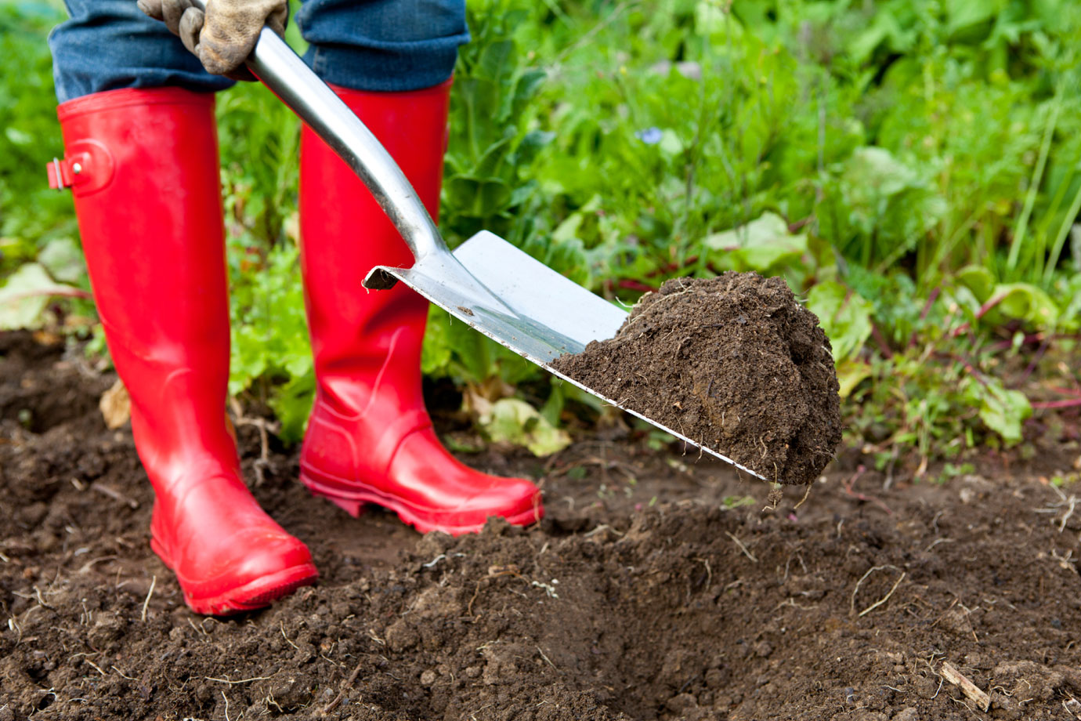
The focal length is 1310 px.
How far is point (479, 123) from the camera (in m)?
1.23
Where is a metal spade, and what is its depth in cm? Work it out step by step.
Location: (435, 268)
Edges: (198, 5), (760, 476)
Span in the image = √((760 − 198)² + (476 − 5)²) = 733 px
Physical span ≈ 50.3 cm
Distance from the camera = focal length × physical span / span in the image = 1310 × 50.3 / 733 = 89.9 cm
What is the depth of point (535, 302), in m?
0.93
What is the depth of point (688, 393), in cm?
84.6
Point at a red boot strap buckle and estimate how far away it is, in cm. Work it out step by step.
Location: (81, 168)
Edges: (48, 179), (111, 158)
Span in the image = √((111 − 48)² + (179 − 158)²) = 66 px
Physical span ≈ 4.9 cm
Distance from the camera = focal length × physical span / span in the image = 1310 × 4.9 / 66 = 97.3 cm
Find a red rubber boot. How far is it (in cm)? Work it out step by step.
Location: (175, 334)
Edges: (119, 92), (236, 611)
Span in the image = √((236 − 119)² + (611 − 92)²) = 532 px
Physical span ≈ 40.5 cm
Distance from the camera = focal length × physical span / span in the image = 1310 × 40.5 / 532 = 99.7 cm
